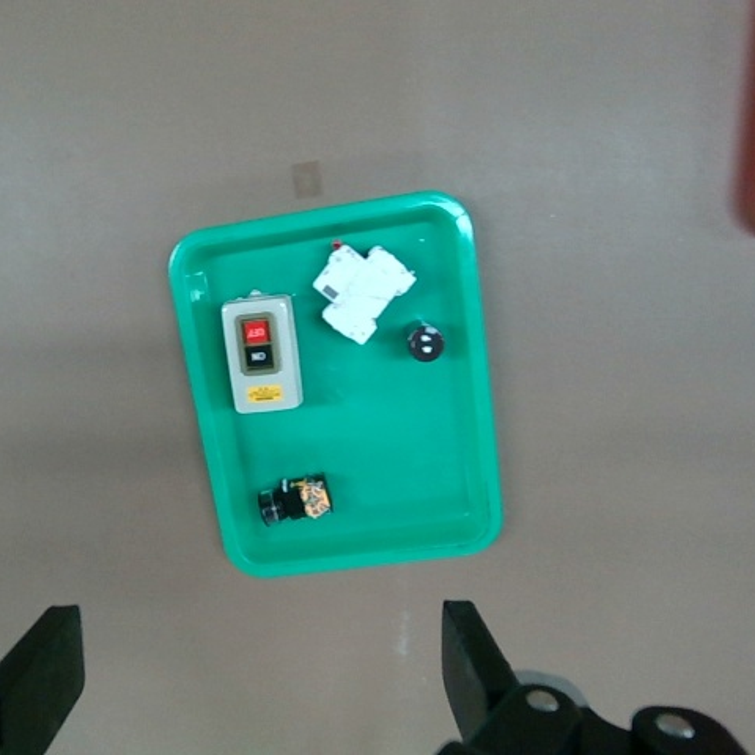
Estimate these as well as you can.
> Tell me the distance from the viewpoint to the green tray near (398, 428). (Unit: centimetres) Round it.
57cm from the camera.
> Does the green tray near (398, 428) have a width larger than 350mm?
no
